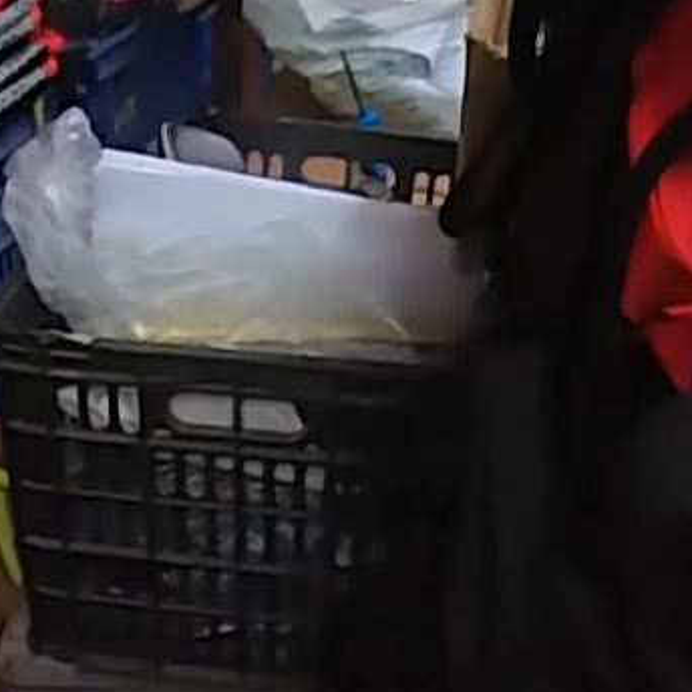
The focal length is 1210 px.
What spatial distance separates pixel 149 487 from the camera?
826 mm

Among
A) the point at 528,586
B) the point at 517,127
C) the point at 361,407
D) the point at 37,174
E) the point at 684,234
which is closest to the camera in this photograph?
the point at 684,234

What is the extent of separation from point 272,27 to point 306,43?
4.7cm

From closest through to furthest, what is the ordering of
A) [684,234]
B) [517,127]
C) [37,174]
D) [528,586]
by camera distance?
[684,234] → [528,586] → [517,127] → [37,174]

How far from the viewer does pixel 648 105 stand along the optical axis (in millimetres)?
391

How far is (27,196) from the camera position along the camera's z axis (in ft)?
2.69

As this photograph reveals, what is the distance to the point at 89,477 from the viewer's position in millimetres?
834

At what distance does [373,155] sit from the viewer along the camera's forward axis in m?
1.15

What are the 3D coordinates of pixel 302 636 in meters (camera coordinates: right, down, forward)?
(-0.031, 0.209, 0.860)

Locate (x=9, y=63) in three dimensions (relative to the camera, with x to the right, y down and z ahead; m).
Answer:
(-0.436, -0.365, 1.590)

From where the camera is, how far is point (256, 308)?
0.79 meters

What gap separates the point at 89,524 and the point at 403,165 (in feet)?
1.61

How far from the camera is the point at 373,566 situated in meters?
0.82

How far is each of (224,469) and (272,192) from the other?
194mm

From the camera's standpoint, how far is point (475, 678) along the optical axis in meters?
0.42

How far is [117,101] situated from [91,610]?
1.59 meters

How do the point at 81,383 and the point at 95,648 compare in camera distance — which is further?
the point at 95,648

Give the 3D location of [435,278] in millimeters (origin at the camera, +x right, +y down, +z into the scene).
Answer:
(59, -44, 797)

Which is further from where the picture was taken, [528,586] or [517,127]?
[517,127]

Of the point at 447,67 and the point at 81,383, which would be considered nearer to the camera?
the point at 81,383

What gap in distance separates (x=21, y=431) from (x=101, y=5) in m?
1.65

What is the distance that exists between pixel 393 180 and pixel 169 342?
1.404 feet

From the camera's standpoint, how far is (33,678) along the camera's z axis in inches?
35.58
